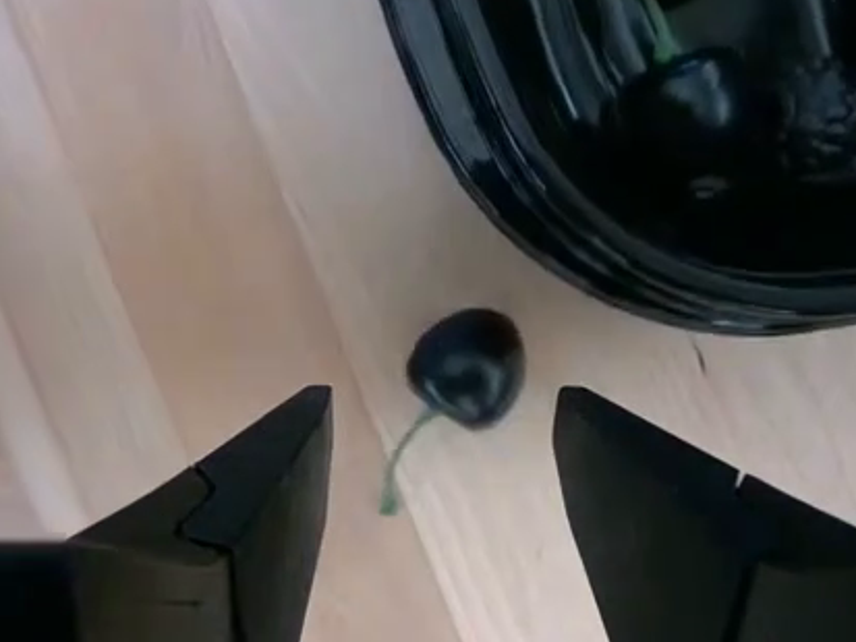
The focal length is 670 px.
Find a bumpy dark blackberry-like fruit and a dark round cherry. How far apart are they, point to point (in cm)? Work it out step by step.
Bumpy dark blackberry-like fruit: at (825, 125), depth ≈ 12.7 cm
Dark round cherry: at (467, 361), depth ≈ 14.6 cm
Difference across the image ≈ 8.1 cm
Depth difference = 14.6 - 12.7 = 1.9 cm
Straight-line distance = √(difference across the image² + depth difference²) = √(8.1² + 1.9²) = 8.3 cm
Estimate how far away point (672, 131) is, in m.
0.131
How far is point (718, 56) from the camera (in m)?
0.130
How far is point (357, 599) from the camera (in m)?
0.163
